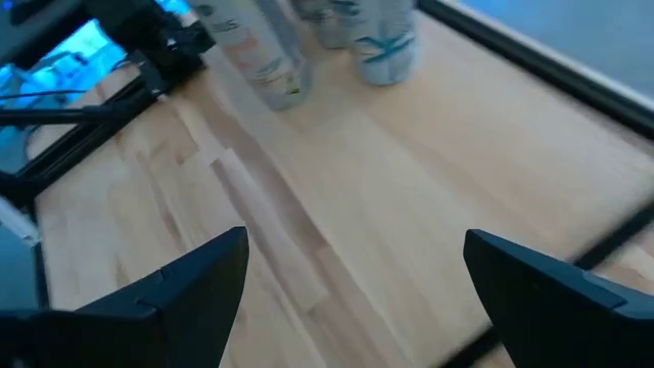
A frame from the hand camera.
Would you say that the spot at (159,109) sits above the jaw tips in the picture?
yes
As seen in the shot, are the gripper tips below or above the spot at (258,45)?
below
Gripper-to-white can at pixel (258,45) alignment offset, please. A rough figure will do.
67 mm to the left; 66 mm up
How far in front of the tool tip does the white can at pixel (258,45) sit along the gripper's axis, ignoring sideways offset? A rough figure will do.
171 mm
